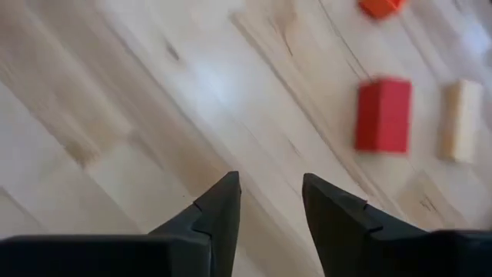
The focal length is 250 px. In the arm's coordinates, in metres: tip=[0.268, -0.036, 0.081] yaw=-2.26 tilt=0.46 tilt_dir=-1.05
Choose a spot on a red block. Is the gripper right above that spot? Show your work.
Red block: pixel (382, 114)
Going straight down, the gripper lands at: (244, 170)
Offset right in the picture ≈ 0.104 m
Offset up in the picture ≈ 0.044 m
Picture right, in the arm's axes = (cos(yaw), sin(yaw)) = (cos(-2.26), sin(-2.26)) = (-0.636, -0.772)
Picture up, in the arm's axes = (-sin(yaw), cos(yaw)) = (0.772, -0.636)
Move = offset right × picture right + offset up × picture up = 0.104 × (-0.636, -0.772) + 0.044 × (0.772, -0.636) = (-0.032, -0.108) m
Target = tip + move = (0.268, -0.036) + (-0.032, -0.108) = (0.236, -0.144) m
Distance to move = √((-0.032)² + (-0.108)²) = 0.113 m
Lined up (within 0.02 m)? 0.113 ≥ 0.02, so no
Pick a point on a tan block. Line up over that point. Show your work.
Tan block: pixel (460, 120)
Going straight down, the gripper lands at: (244, 170)
Offset right in the picture ≈ 0.201 m
Offset up in the picture ≈ 0.045 m
Picture right, in the arm's axes = (cos(yaw), sin(yaw)) = (cos(-2.26), sin(-2.26)) = (-0.636, -0.772)
Picture up, in the arm's axes = (-sin(yaw), cos(yaw)) = (0.772, -0.636)
Move = offset right × picture right + offset up × picture up = 0.201 × (-0.636, -0.772) + 0.045 × (0.772, -0.636) = (-0.093, -0.184) m
Target = tip + move = (0.268, -0.036) + (-0.093, -0.184) = (0.175, -0.220) m
Distance to move = √((-0.093)² + (-0.184)²) = 0.206 m
Lined up before the move (within 0.02 m)? 0.206 ≥ 0.02, so no
